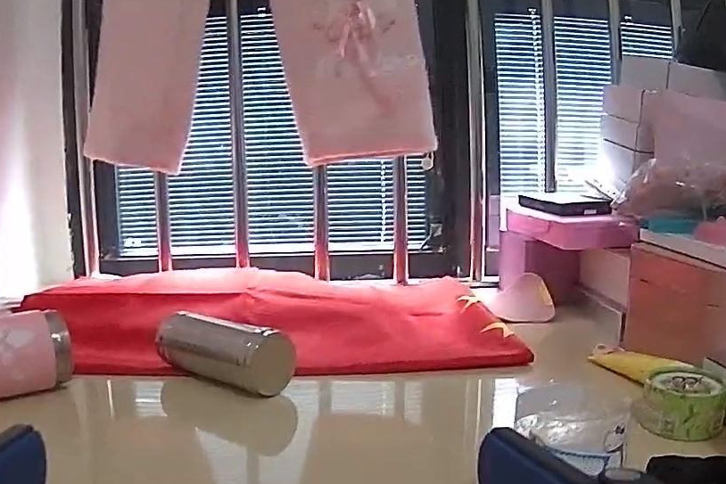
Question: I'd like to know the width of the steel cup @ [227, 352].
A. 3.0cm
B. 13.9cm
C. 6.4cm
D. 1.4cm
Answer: C

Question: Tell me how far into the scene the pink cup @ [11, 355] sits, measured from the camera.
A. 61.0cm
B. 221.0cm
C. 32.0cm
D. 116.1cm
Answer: A

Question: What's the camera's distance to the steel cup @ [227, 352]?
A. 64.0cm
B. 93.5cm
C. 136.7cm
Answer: A

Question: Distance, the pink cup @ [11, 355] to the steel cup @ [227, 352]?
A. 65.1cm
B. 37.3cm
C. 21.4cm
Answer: C

